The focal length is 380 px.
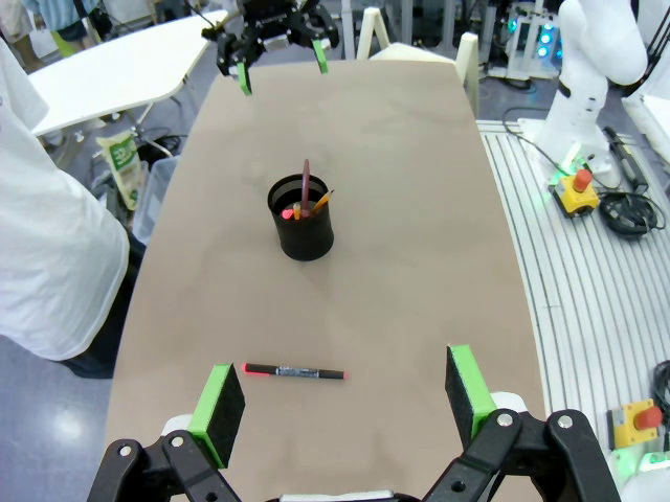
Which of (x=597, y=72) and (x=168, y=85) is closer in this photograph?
(x=597, y=72)

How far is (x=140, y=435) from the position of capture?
432 mm

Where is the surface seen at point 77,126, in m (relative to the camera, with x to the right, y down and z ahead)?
(-2.144, -1.100, 2.454)

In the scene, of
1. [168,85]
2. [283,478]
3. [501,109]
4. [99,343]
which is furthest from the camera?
[501,109]

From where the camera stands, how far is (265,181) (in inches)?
25.71

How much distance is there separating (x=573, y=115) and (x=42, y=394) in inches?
91.23

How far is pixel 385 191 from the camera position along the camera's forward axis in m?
0.62

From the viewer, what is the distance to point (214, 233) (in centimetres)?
60.0

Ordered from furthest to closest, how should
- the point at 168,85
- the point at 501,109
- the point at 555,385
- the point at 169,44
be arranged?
the point at 501,109 → the point at 169,44 → the point at 168,85 → the point at 555,385

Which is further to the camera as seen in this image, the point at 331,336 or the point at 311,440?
the point at 331,336

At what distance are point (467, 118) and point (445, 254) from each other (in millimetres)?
345

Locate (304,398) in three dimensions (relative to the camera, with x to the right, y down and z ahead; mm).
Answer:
(-44, 175, 455)

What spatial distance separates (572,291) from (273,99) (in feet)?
2.44

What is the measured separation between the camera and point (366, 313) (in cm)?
51.2

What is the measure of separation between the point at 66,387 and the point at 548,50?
3.81m

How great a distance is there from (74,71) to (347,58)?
179.8cm

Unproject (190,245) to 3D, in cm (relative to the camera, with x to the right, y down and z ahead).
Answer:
(-24.5, -2.4, 59.2)

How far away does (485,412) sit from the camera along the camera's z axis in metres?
0.10

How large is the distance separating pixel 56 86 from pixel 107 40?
213.4cm

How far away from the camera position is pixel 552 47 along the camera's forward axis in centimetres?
231.5

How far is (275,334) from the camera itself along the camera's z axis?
0.51 meters

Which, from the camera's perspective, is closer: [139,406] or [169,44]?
[139,406]

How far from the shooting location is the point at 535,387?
43.7 cm
